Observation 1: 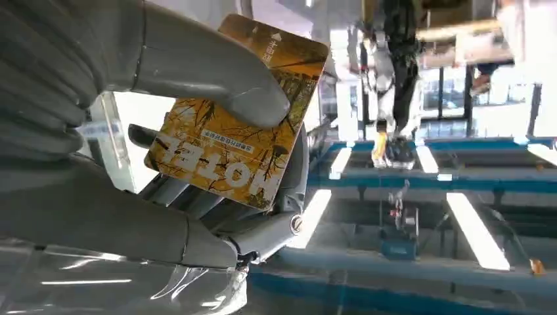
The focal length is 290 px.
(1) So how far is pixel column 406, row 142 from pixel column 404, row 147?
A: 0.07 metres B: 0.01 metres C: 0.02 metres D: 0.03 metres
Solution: D
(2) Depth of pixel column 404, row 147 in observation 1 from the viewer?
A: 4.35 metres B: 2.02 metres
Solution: B
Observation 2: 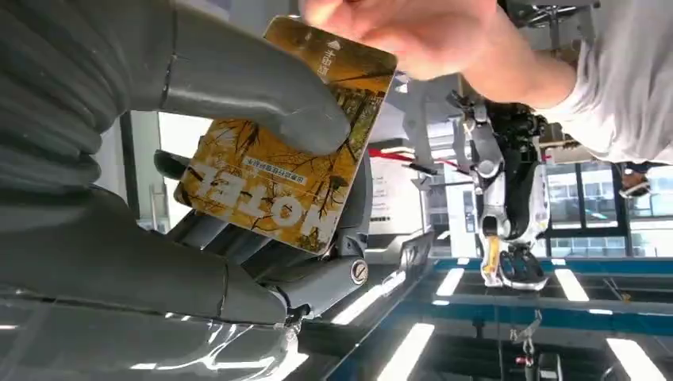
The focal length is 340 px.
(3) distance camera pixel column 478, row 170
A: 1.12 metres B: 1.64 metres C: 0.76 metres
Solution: B
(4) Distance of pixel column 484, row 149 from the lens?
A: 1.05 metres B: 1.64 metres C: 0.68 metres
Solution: B
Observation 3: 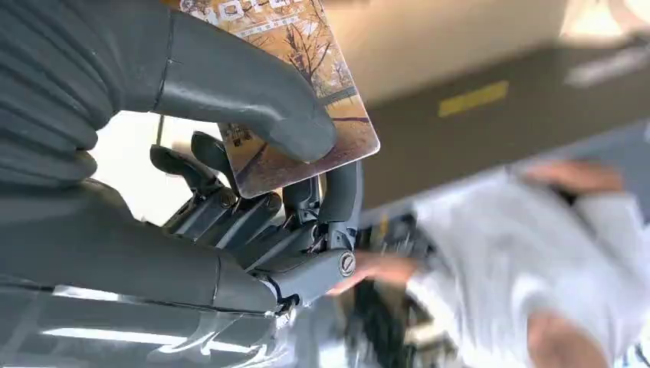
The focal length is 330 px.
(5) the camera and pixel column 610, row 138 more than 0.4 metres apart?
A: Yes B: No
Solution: B
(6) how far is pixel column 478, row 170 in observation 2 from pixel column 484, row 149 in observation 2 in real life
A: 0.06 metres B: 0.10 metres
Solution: B
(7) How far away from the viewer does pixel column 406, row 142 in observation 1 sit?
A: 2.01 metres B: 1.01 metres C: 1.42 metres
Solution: A
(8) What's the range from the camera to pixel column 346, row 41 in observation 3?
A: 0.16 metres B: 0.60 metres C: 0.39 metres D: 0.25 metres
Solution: C
